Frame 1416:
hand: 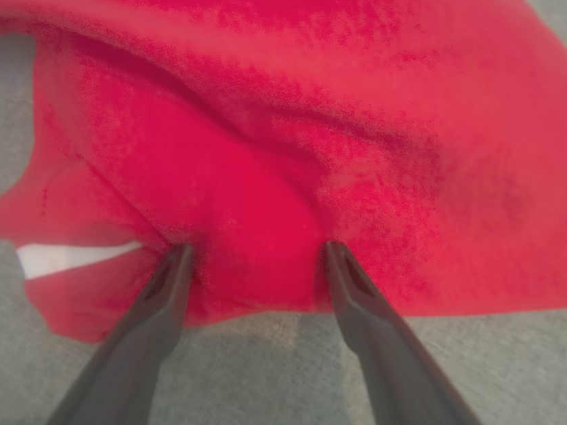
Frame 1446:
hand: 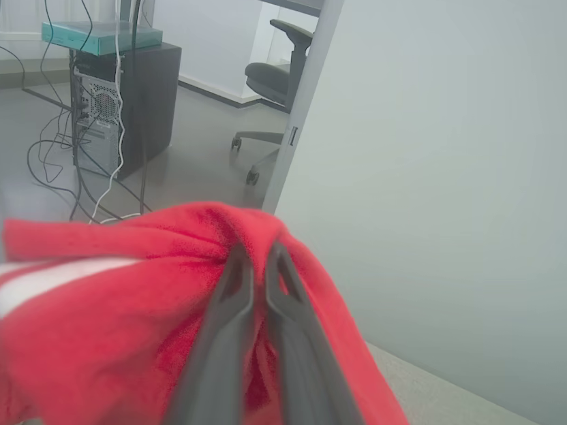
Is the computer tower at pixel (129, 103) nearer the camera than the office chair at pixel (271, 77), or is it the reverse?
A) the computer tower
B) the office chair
A) the computer tower
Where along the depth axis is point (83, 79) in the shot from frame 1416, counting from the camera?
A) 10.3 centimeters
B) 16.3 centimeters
A) 10.3 centimeters
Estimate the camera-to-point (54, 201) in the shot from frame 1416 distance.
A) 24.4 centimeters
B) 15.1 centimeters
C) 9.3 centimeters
C) 9.3 centimeters
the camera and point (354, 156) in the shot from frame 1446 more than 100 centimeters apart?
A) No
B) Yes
A) No
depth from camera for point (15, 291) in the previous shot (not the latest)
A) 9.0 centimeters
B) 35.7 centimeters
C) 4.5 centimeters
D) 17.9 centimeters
A) 9.0 centimeters
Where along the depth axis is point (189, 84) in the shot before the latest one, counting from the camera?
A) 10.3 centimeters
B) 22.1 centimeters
A) 10.3 centimeters
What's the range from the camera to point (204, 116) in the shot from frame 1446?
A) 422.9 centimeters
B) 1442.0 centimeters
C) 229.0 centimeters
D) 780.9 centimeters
C) 229.0 centimeters
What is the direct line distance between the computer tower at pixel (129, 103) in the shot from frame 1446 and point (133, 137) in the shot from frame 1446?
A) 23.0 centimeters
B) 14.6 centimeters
B) 14.6 centimeters
